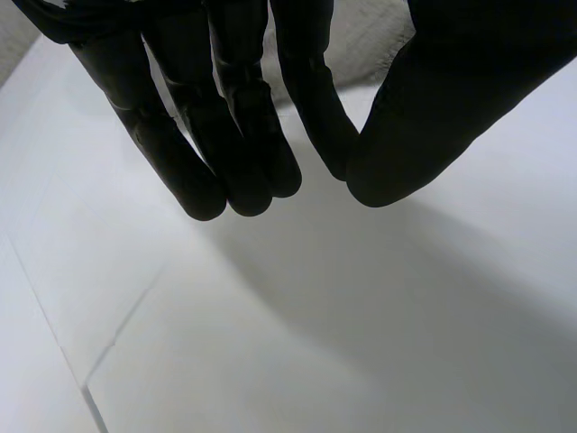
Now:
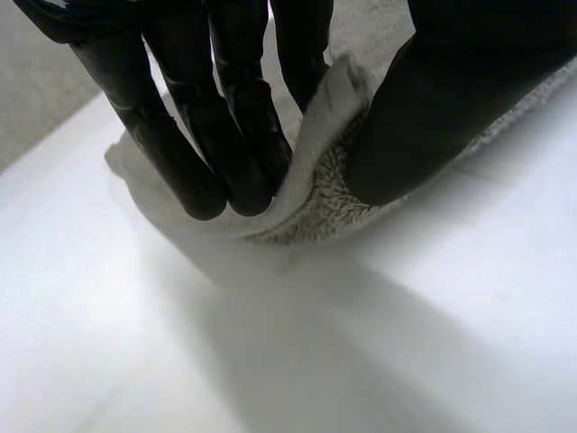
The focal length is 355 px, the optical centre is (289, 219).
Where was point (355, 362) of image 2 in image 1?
[361, 241]
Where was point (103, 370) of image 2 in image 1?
[134, 281]
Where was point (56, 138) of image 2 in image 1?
[31, 70]
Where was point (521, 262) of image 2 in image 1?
[520, 126]
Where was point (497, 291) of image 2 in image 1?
[495, 158]
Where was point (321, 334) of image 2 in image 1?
[327, 221]
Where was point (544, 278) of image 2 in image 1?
[542, 138]
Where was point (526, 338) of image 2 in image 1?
[521, 198]
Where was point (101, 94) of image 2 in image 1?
hidden
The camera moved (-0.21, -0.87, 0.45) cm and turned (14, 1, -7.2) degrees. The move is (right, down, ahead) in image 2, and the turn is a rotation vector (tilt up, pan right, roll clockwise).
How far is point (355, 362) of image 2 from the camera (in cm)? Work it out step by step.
In image 1: (361, 241)
Lens distortion: small
Corrected for the turn = (361, 241) rotated by (-14, -1, 7.2) degrees = (349, 340)
Disparity in y = 340 - 362 = -22 px
Pixels from centre = 340 - 219 = 121 px
Depth = (focal length · move down - pixels from centre · move ahead) / disparity = (355 · (-0.87) - 121 · 0.45) / (-22) = (-308.85 - 54.45) / (-22) = -363.3 / (-22) = 16.5 cm
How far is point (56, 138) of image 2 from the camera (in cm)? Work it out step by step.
In image 1: (31, 70)
Lens distortion: small
Corrected for the turn = (31, 70) rotated by (-14, -1, 7.2) degrees = (56, 134)
Disparity in y = 134 - 138 = -4 px, too small to triangulate
Estimated depth ≈ 54.0 cm
